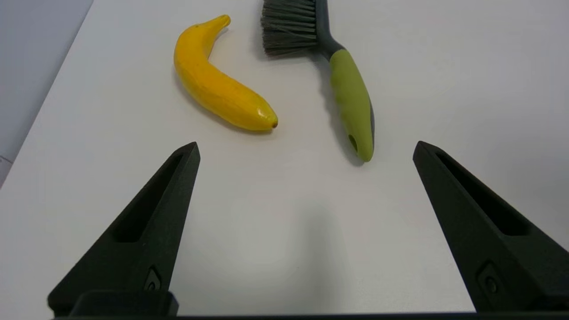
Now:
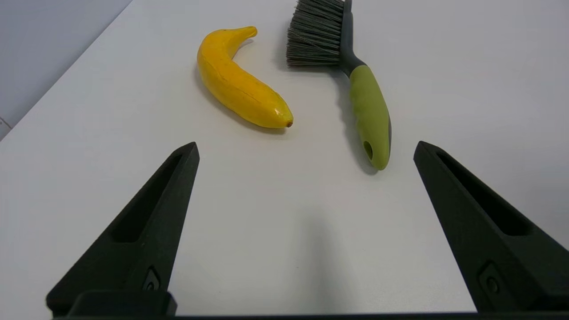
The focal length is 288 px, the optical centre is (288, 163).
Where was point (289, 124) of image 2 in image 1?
[274, 125]
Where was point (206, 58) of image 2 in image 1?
[182, 63]
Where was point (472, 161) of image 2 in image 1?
[456, 138]
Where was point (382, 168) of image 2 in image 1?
[368, 160]
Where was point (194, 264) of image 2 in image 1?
[205, 278]
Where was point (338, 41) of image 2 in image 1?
[314, 23]
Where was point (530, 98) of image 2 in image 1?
[514, 59]
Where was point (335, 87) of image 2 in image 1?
[316, 73]
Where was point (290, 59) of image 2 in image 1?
[267, 49]
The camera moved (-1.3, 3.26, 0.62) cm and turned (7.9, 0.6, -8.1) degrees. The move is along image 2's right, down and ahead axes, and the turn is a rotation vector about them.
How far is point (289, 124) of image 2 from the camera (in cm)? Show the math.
Match in image 1: (274, 125)
Lens distortion: small
Corrected for the turn = (274, 125) rotated by (-7.9, -0.6, 8.1) degrees = (274, 163)
Shift in y = 163 − 124 = 39 px
Pixels from centre = 163 − 163 = 0 px
Depth = (focal length × move down − pixels from centre × move ahead) ÷ shift = (288 × 3.26 − 0 × 0.62) ÷ 39 = (938.88 − 0) ÷ 39 = 938.88 ÷ 39 = 24.1 cm
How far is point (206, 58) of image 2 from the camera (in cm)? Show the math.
Match in image 1: (182, 63)
Lens distortion: small
Corrected for the turn = (182, 63) rotated by (-7.9, -0.6, 8.1) degrees = (195, 92)
Shift in y = 92 − 58 = 34 px
Pixels from centre = 92 − 163 = -71 px
Depth = (focal length × move down − pixels from centre × move ahead) ÷ shift = (288 × 3.26 − (-71) × 0.62) ÷ 34 = (938.88 − (-44.02)) ÷ 34 = 982.9 ÷ 34 = 28.9 cm
